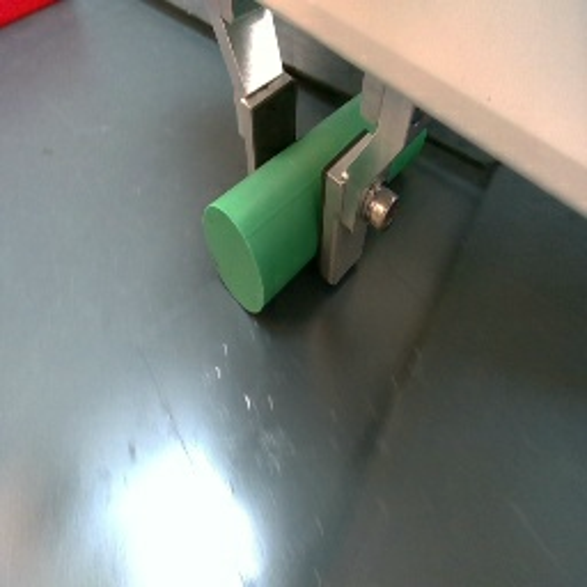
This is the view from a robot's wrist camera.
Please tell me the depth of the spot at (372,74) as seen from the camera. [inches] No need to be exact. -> 3 in.
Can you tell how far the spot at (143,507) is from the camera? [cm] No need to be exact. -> 10 cm.
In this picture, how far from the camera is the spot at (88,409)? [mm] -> 116 mm.
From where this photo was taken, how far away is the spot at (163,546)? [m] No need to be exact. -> 0.10 m.
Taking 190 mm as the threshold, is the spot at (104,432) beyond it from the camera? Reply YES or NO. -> NO.
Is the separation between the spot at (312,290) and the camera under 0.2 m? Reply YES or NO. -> YES.
